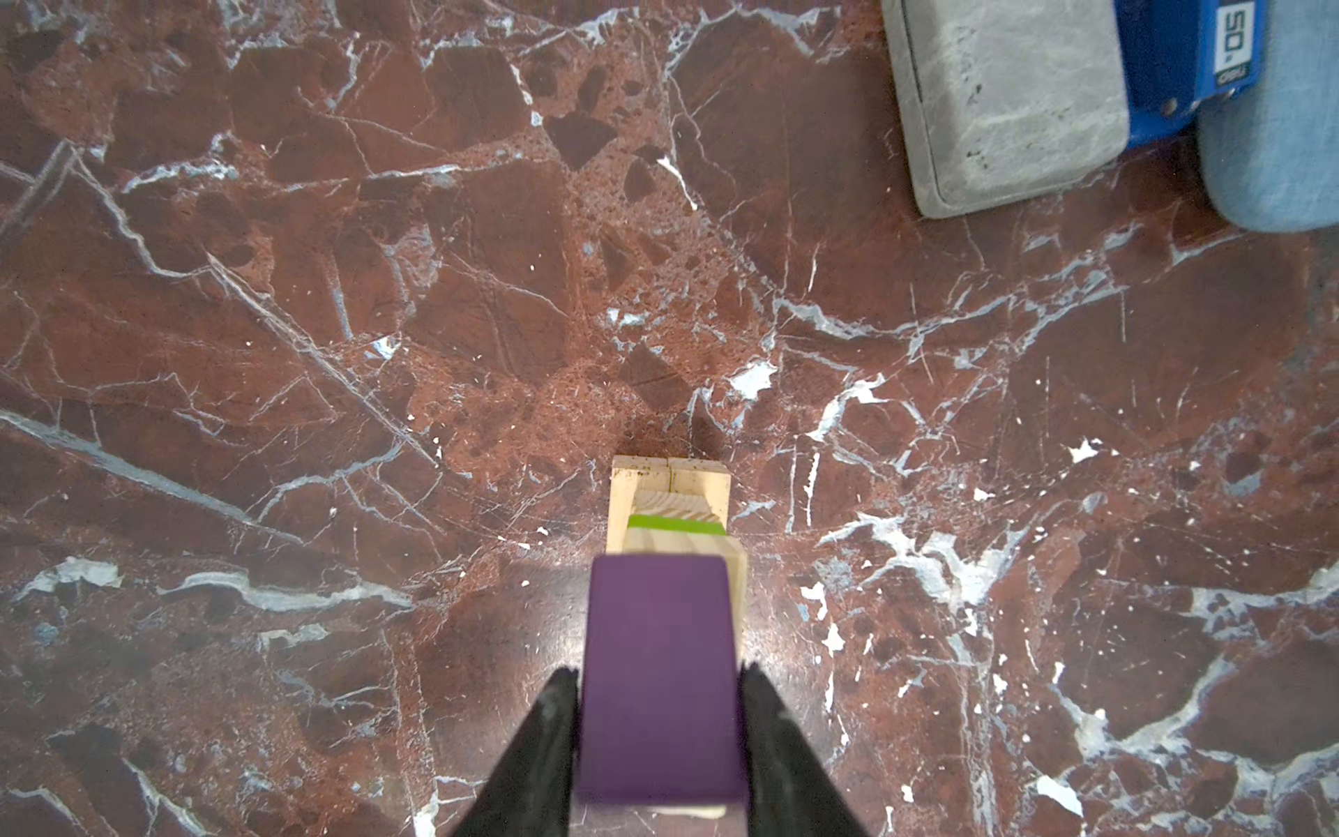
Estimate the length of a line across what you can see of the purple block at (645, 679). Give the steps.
Real span ≈ 2.8 cm
Endpoints: (583, 679), (737, 679)
Span in the image = 737 − 583 = 154 px
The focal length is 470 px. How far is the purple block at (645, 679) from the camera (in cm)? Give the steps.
Distance = focal length × real span / span in the image = 470 × 2.8 / 154 = 8.5 cm
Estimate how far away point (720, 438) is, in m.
0.223
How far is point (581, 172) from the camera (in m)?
0.217
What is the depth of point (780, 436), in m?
0.223
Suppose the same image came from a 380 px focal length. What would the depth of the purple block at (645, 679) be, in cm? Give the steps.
Distance = focal length × real span / span in the image = 380 × 2.8 / 154 = 6.9 cm
